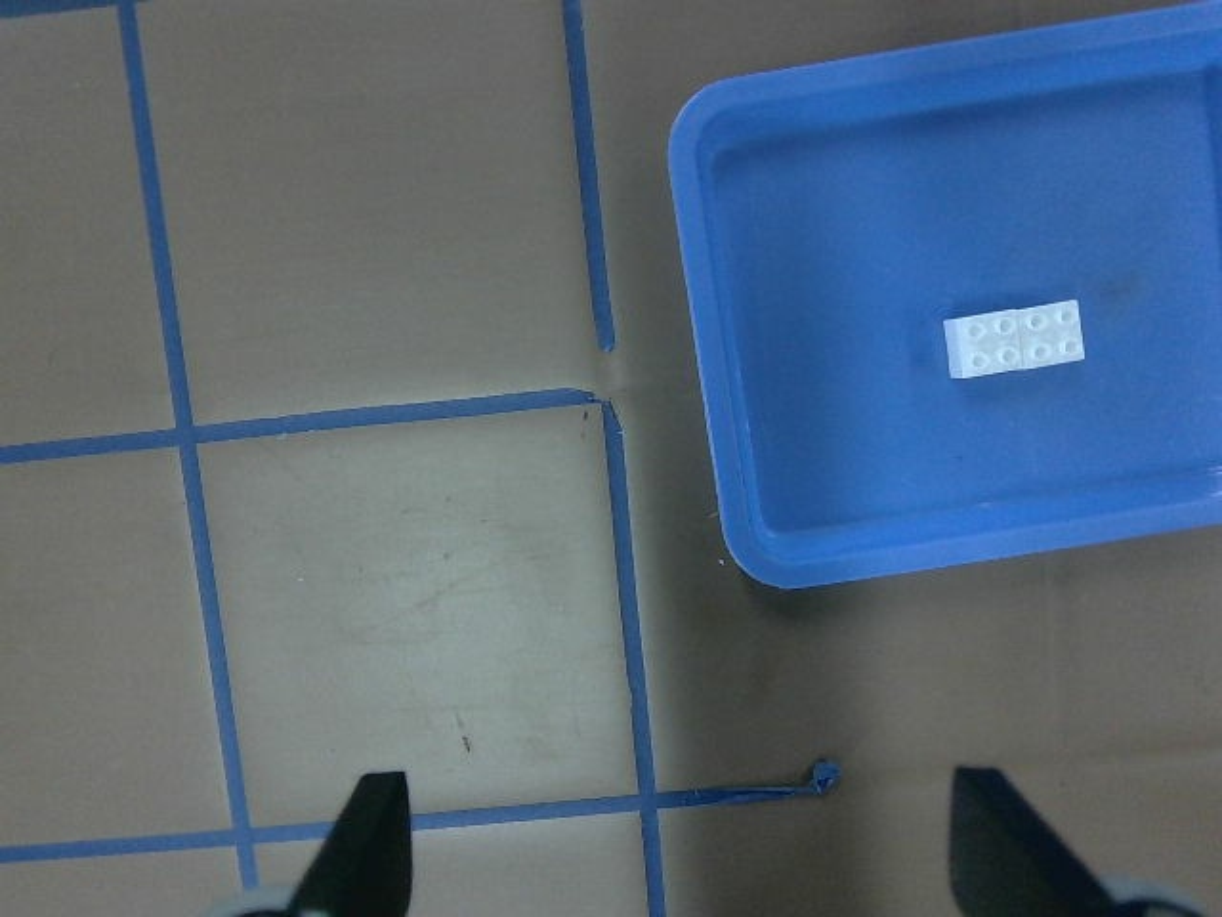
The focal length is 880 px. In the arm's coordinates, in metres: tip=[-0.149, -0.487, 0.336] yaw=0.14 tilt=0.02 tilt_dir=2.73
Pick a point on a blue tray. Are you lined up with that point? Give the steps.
Blue tray: pixel (884, 195)
Going straight down, the gripper lands at: (649, 505)
Gap right in the picture ≈ 0.131 m
Gap up in the picture ≈ 0.170 m
Picture right, in the arm's axes = (cos(yaw), sin(yaw)) = (cos(0.14), sin(0.14)) = (0.990, 0.140)
Picture up, in the arm's axes = (-sin(yaw), cos(yaw)) = (-0.140, 0.990)
Move = gap right * picture right + gap up * picture up = 0.131 * (0.990, 0.140) + 0.170 * (-0.140, 0.990) = (0.106, 0.187) m
New position = tip + move = (-0.149, -0.487) + (0.106, 0.187) = (-0.043, -0.300) m
Distance to move = sqrt(0.106^2 + 0.187^2) = 0.215 m
Lined up (within 0.02 m)? 0.215 >= 0.02, so no
